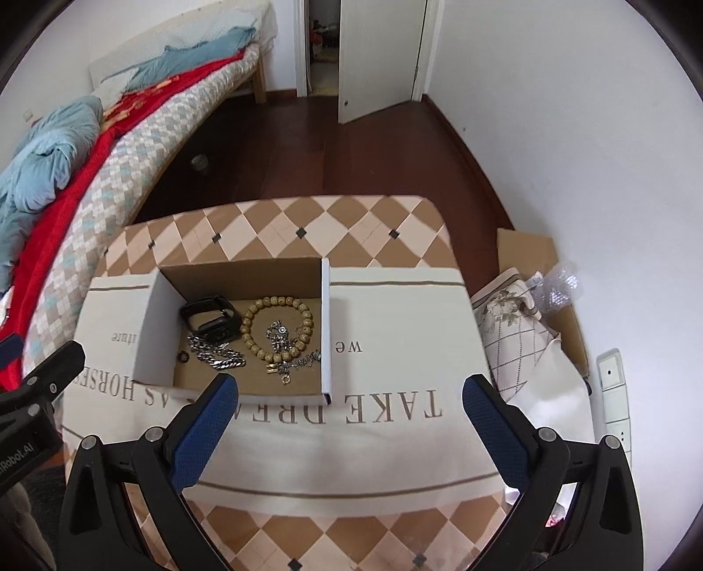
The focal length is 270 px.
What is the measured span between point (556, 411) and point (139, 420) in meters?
0.759

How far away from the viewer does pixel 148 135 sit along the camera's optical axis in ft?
1.646

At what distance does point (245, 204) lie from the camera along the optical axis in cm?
36.5

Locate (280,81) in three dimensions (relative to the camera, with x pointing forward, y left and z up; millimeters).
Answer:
(1470, 511, 1595)

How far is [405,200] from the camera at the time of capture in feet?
1.255

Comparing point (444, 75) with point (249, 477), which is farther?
point (444, 75)

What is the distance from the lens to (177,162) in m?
1.176

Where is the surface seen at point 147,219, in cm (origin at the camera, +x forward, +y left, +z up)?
(96.4, 93.9, 37.0)

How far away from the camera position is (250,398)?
19.2cm

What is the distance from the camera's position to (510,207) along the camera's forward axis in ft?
2.955

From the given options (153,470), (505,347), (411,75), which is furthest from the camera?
(411,75)

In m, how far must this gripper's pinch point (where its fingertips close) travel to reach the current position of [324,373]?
0.064

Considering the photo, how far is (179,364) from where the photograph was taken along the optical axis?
250mm

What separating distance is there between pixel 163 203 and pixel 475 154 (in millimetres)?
1545

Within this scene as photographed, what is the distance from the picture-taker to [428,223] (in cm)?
36.1

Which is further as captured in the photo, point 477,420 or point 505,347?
point 505,347

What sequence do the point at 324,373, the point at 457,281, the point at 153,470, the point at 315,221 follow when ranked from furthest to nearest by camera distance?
the point at 315,221 > the point at 457,281 > the point at 324,373 > the point at 153,470

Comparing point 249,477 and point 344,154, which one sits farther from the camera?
point 344,154

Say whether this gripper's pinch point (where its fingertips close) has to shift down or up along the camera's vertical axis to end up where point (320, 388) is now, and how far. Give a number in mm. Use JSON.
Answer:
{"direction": "down", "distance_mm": 50}

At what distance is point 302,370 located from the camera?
0.846ft

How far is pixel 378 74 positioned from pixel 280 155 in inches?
33.06

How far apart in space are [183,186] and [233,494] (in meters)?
1.335

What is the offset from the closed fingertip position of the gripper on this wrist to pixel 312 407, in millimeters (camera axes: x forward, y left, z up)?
(112, 37, -67)

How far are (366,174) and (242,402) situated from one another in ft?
3.594

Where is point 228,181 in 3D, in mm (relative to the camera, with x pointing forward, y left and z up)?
(1069, 555, 536)

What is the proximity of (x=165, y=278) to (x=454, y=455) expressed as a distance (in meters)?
0.348

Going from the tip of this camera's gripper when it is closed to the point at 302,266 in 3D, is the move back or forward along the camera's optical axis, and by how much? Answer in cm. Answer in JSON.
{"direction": "forward", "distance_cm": 11.9}
